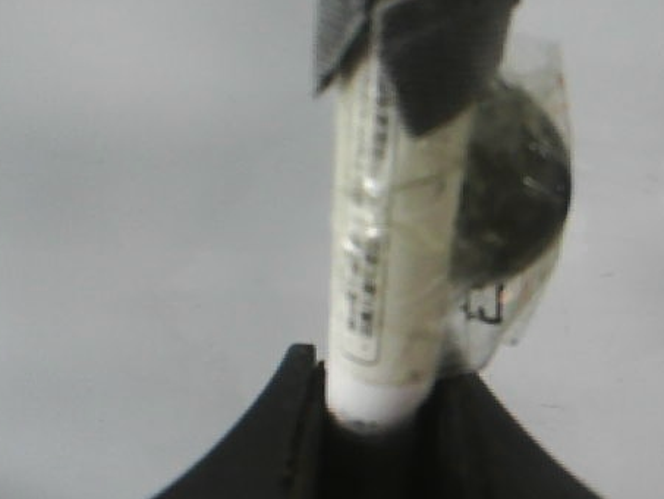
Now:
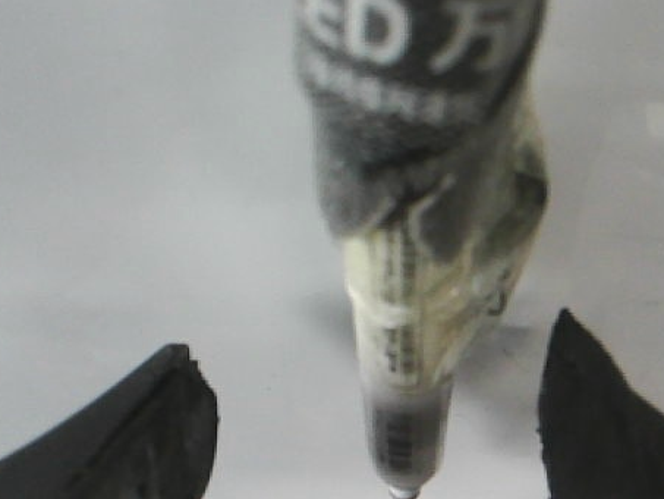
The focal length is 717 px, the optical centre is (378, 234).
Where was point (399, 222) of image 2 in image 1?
moved
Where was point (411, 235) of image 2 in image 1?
moved
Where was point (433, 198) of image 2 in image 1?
moved
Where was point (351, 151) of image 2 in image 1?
moved
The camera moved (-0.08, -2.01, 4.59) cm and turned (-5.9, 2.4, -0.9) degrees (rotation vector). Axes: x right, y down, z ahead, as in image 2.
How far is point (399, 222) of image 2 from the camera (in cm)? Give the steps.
Same point in image 1: it moved, so can't triangulate
Depth ≈ 7.6 cm
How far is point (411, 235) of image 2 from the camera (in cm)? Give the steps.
Same point in image 1: it moved, so can't triangulate
Depth ≈ 7.8 cm
